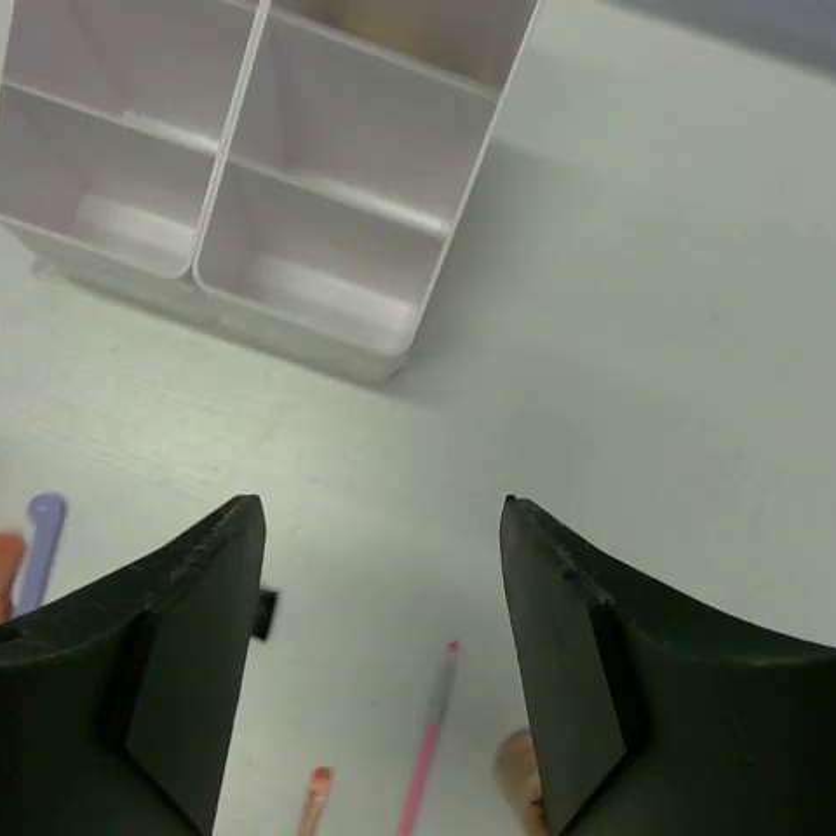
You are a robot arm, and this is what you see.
- is it lined up with the white compartment box near (246, 157) within 3 centimeters or not
- No
- I need the approach-axis distance from the fingertips to the pink stick near (429, 749).
- About 1.0 centimeters
- Which way must you shift to be aligned with the pink stick near (429, 749): left or right?
- Right
- Determine the left-right offset of the blue stick near (40, 540) from the fingertips.
- Left by 16.2 centimeters
